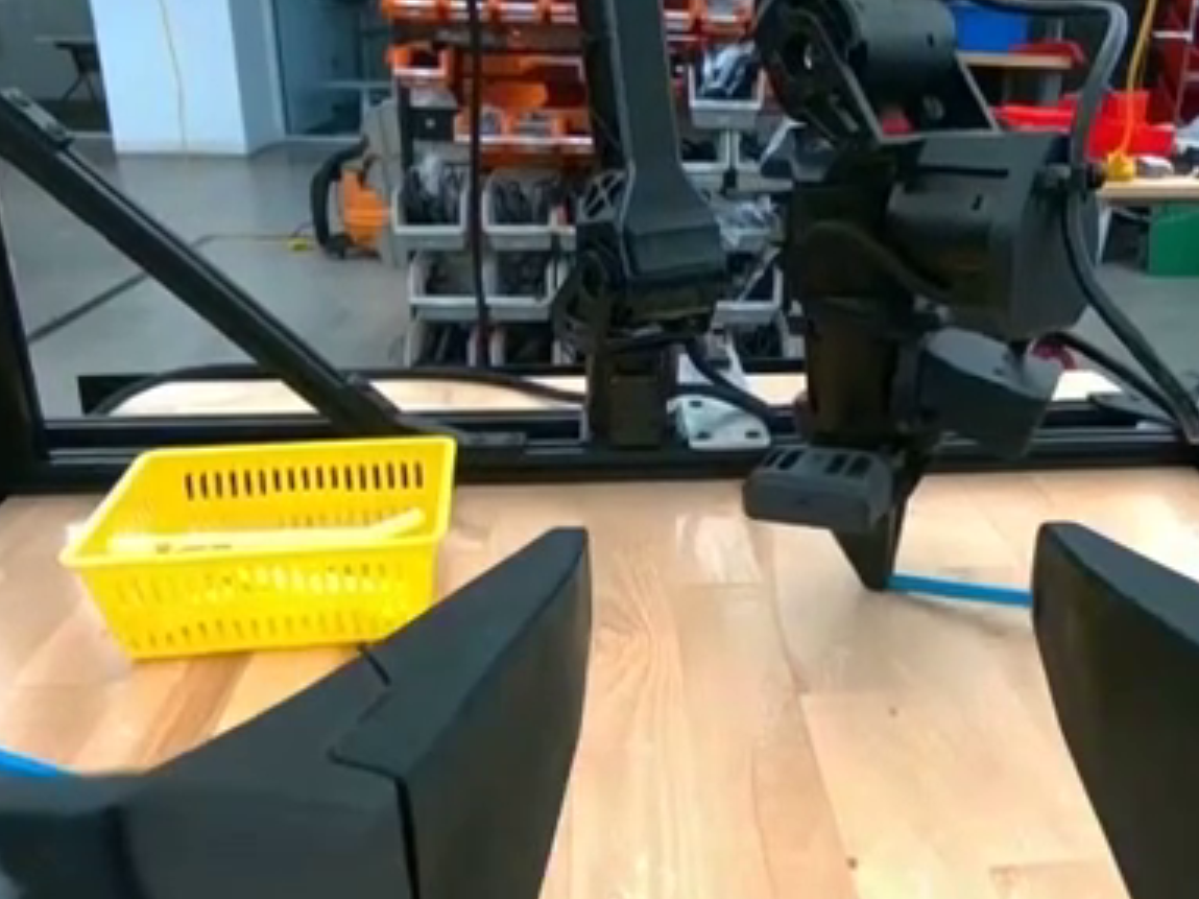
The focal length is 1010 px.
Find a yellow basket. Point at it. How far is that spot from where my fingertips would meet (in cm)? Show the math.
Where the fingertips would meet: pixel (812, 562), depth ≈ 10.9 cm
Yellow basket: pixel (292, 593), depth ≈ 43.3 cm
Ahead = object depth − fingertip depth = 43.3 − 10.9 = 32.4 cm
Right of the fingertips ≈ -19.3 cm
Down from the fingertips ≈ 6.9 cm
Distance = √(ahead² + right² + down²) = √(32.4² + (-19.3)² + 6.9²) = 38.3 cm
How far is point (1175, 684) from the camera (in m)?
0.08
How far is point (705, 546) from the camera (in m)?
0.54
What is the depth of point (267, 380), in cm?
74.0
